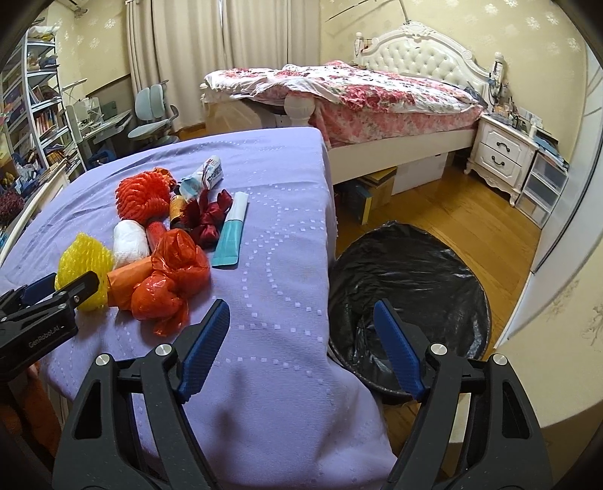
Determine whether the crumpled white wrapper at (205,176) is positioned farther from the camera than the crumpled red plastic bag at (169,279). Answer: Yes
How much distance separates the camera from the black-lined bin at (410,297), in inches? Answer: 14.3 inches or so.
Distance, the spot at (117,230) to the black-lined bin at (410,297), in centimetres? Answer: It's about 42.6 centimetres.
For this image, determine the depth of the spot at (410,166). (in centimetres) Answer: It's roughly 116.7 centimetres from the lens.
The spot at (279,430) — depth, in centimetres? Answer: Approximately 9.6 centimetres.
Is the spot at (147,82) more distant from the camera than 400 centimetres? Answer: No
